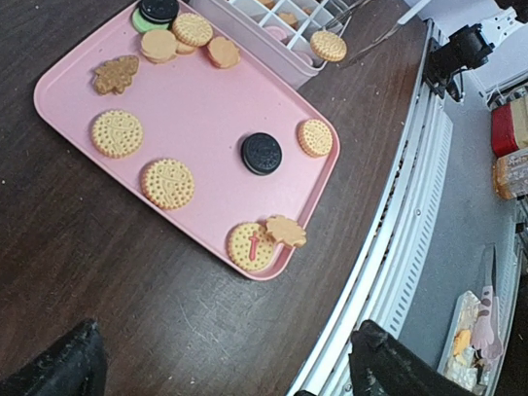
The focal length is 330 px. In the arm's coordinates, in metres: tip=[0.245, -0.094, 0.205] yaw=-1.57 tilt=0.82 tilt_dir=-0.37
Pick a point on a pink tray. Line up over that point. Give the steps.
Pink tray: at (195, 109)
Going straight down, the gripper lands at: (147, 299)
Error right in the image ≈ 0.037 m
Error up in the image ≈ 0.192 m
Image right, in the arm's axes = (cos(yaw), sin(yaw)) = (cos(-1.57), sin(-1.57)) = (0.001, -1.000)
Image up, in the arm's axes = (-sin(yaw), cos(yaw)) = (1.000, 0.001)
Move = error right × image right + error up × image up = 0.037 × (0.001, -1.000) + 0.192 × (1.000, 0.001) = (0.192, -0.037) m
Target = tip + move = (0.245, -0.094) + (0.192, -0.037) = (0.437, -0.131) m
Distance to move = √(0.192² + (-0.037)²) = 0.196 m
Already lined up (within 0.02 m)? 0.196 ≥ 0.02, so no
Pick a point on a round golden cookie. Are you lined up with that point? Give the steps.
Round golden cookie: at (116, 128)
Going straight down, the gripper lands at: (147, 299)
Error right in the image ≈ -0.042 m
Error up in the image ≈ 0.151 m
Image right, in the arm's axes = (cos(yaw), sin(yaw)) = (cos(-1.57), sin(-1.57)) = (0.001, -1.000)
Image up, in the arm's axes = (-sin(yaw), cos(yaw)) = (1.000, 0.001)
Move = error right × image right + error up × image up = -0.042 × (0.001, -1.000) + 0.151 × (1.000, 0.001) = (0.151, 0.042) m
Target = tip + move = (0.245, -0.094) + (0.151, 0.042) = (0.396, -0.052) m
Distance to move = √(0.151² + 0.042²) = 0.157 m
Lined up (within 0.02 m)? 0.157 ≥ 0.02, so no
